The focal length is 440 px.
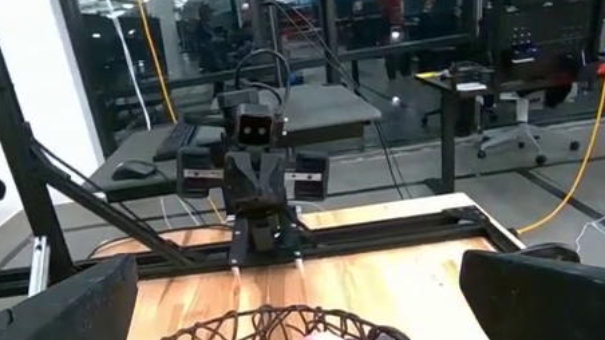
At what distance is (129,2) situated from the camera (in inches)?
135.68

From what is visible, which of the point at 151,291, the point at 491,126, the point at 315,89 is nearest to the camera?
the point at 151,291

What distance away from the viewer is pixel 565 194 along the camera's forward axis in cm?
276.3

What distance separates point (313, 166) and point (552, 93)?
310.9 cm

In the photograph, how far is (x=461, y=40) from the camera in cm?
374.0

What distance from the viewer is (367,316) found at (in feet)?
1.907

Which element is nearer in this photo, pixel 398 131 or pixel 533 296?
pixel 533 296

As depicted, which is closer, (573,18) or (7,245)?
(573,18)

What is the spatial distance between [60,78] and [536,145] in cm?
374.4

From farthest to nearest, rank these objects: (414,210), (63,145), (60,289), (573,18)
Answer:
1. (63,145)
2. (573,18)
3. (414,210)
4. (60,289)

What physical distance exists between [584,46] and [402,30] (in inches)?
67.50

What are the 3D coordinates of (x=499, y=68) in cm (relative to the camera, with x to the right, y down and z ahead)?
(96.0, -49.3, 224.7)

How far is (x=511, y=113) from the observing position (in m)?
3.722

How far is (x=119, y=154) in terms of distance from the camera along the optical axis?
4.266ft

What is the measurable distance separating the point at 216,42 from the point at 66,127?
142.3 centimetres

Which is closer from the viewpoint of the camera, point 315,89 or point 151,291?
point 151,291

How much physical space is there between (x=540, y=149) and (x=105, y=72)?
11.509 feet

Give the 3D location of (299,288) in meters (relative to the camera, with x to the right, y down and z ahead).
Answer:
(-0.006, 0.181, 0.655)

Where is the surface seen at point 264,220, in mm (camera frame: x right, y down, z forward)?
(-65, 85, 723)

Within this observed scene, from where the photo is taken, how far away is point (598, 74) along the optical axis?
223.0 centimetres

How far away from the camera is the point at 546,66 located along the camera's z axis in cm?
222.9

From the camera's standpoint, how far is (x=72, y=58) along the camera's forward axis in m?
3.538

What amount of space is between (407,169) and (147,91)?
224.6cm
